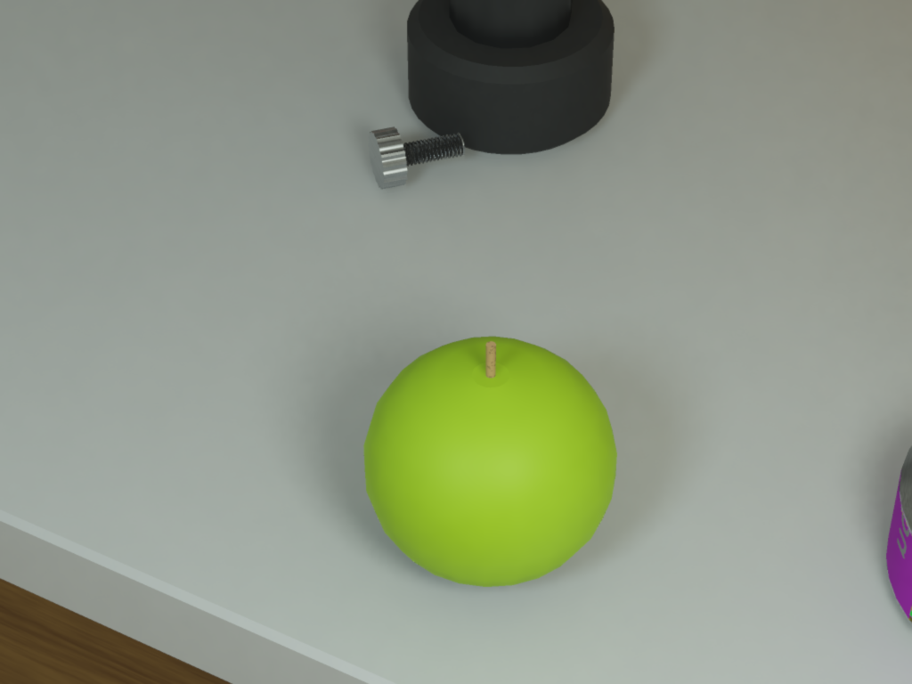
measured depth of pixel (449,337) = 63.2 cm
line length the bolt @ (402,155) to pixel (615,595) = 18.4 cm
proximity winner pixel (615,595) vs the bolt @ (402,155) = Pixel (615,595)
depth of pixel (457,354) = 53.8 cm
pixel (126,221) depth estimate = 67.5 cm
camera range to pixel (279,541) = 57.0 cm
pixel (262,345) camera depth = 63.0 cm
pixel (433,464) depth from viewpoint = 52.0 cm
